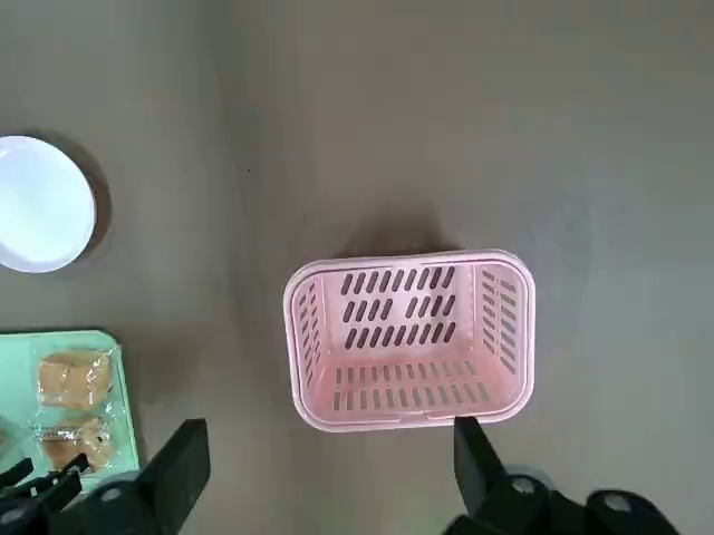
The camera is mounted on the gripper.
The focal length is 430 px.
1. With the gripper at the image centre, which of its sides is more likely to bump the white plate at <48, 211>, left or right?
A) right B) left
B
2. Which half of the picture (right or left) would you mask so that the white plate at <48, 211> stays visible?
A) right B) left
A
